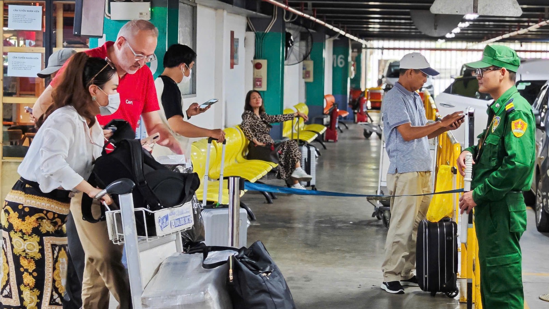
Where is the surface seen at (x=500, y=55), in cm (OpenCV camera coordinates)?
(117, -51, 366)

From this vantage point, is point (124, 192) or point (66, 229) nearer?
point (124, 192)

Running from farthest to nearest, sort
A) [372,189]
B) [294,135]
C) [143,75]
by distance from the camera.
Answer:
[294,135]
[372,189]
[143,75]

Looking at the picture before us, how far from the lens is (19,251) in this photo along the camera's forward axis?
325 cm

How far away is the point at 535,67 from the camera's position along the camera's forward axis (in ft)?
41.3

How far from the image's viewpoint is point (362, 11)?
1642cm

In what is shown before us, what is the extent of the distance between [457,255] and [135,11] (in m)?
4.07

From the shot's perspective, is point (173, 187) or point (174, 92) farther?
point (174, 92)

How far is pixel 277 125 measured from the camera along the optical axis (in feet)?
43.1

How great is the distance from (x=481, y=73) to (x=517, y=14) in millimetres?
2856

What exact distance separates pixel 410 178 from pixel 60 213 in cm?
263

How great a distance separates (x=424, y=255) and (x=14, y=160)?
4.37m

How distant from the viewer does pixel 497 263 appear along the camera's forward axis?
143 inches

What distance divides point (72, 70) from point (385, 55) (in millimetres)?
42306

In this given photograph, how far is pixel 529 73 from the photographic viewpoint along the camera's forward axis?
12.4 meters

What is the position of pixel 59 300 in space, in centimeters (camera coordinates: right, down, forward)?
(-102, 70, 338)

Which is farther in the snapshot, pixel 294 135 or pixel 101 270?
pixel 294 135

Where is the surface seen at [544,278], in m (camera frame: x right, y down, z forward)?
(2.21, 1.01, 5.79)

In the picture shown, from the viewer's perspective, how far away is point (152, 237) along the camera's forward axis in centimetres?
330

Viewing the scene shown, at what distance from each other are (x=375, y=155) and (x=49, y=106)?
1228 cm

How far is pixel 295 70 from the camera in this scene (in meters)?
19.3

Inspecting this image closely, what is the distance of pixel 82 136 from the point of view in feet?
10.9

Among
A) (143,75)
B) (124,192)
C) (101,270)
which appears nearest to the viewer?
(124,192)
